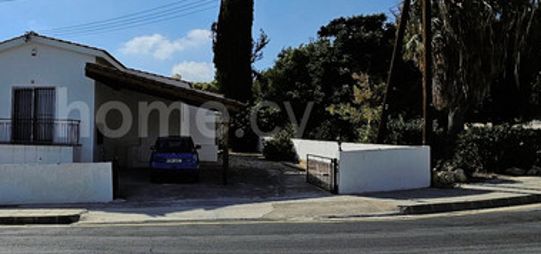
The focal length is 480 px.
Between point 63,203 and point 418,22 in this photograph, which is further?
point 418,22

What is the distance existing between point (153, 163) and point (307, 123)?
17548 mm

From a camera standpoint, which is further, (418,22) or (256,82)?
(256,82)

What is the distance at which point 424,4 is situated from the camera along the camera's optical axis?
52.9ft

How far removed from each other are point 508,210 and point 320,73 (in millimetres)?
20945

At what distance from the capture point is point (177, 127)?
23156mm

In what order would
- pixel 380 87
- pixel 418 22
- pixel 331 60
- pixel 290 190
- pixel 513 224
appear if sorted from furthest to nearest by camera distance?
pixel 331 60 → pixel 380 87 → pixel 418 22 → pixel 290 190 → pixel 513 224

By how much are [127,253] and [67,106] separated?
34.2ft

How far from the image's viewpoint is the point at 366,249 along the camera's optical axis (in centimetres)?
759

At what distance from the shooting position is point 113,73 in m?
14.6

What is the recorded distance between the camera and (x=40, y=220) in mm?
10173

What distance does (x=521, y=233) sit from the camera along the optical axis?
351 inches

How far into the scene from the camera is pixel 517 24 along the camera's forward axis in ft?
60.6

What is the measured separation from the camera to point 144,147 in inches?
817

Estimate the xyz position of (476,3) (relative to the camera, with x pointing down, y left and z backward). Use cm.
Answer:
(-423, -684, -1787)

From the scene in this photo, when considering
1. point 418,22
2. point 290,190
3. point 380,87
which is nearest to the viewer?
point 290,190

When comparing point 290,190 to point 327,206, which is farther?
point 290,190

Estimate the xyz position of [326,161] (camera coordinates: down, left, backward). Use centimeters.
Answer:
(102, -155, -1470)

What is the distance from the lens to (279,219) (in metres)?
10.5

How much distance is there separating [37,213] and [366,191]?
28.5 feet

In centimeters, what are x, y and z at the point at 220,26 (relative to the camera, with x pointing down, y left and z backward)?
(-705, 356, -3352)

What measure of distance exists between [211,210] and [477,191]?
282 inches

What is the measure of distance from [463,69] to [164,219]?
40.0 ft
